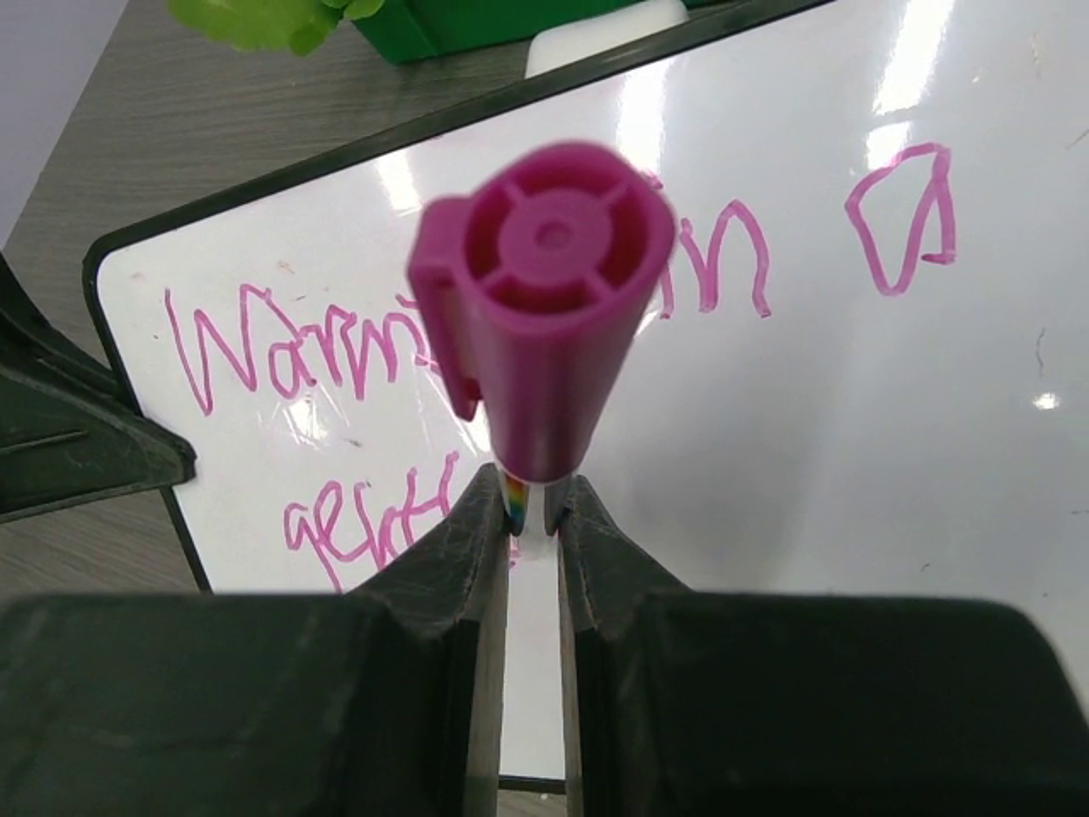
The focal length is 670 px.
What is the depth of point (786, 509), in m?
0.163
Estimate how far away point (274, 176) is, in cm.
18.7
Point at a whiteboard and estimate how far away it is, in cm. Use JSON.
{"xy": [848, 407], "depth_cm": 15.3}
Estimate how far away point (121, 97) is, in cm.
55.3
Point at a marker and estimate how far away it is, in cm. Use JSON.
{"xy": [535, 271], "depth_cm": 4.7}
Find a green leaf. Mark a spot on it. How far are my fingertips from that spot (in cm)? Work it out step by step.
Where the fingertips would meet: pixel (534, 488), depth ~ 14.9 cm
Green leaf: pixel (247, 24), depth ~ 33.0 cm
Forward = object depth - fingertip depth = 33.0 - 14.9 = 18.1 cm
Right of the fingertips ~ -14.7 cm
Down from the fingertips ~ -21.0 cm
Distance = sqrt(forward**2 + right**2 + down**2) = sqrt(18.1**2 + (-14.7)**2 + (-21.0)**2) = 31.4 cm
